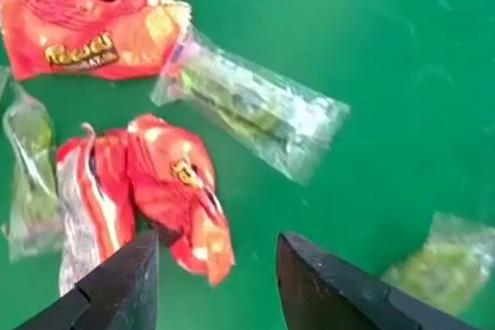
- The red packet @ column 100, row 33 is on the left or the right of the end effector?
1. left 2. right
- 1.
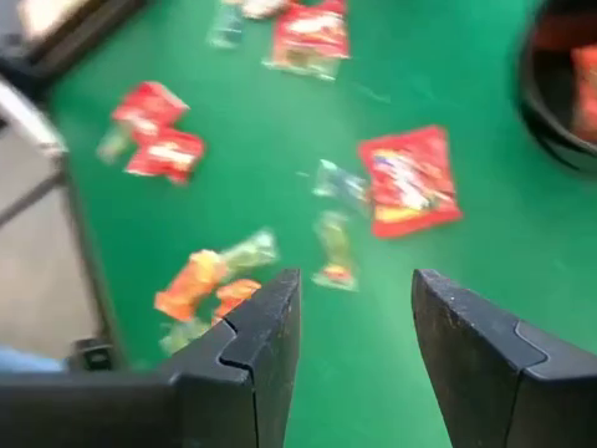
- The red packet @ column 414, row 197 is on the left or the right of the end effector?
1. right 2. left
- 1.
